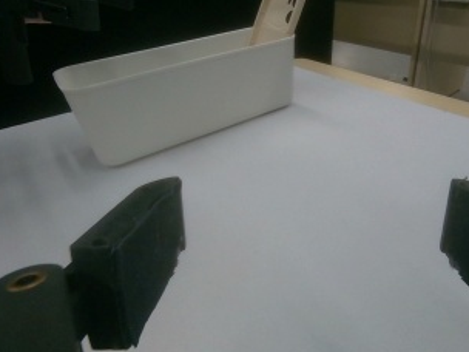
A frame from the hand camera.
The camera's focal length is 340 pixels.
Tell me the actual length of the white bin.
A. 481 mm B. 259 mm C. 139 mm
B
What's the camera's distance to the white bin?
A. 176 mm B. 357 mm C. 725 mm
B
